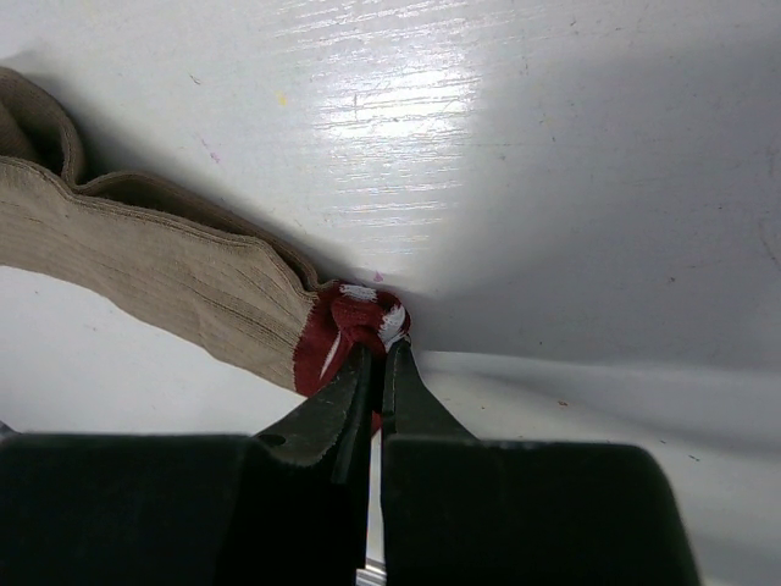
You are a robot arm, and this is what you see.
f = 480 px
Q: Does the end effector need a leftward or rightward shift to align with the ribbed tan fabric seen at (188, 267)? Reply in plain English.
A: To line up with the ribbed tan fabric seen at (188, 267), the gripper must shift left.
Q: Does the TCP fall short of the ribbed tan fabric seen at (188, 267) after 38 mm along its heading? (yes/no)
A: no
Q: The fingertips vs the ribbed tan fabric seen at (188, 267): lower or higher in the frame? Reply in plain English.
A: The fingertips are lower in the frame.
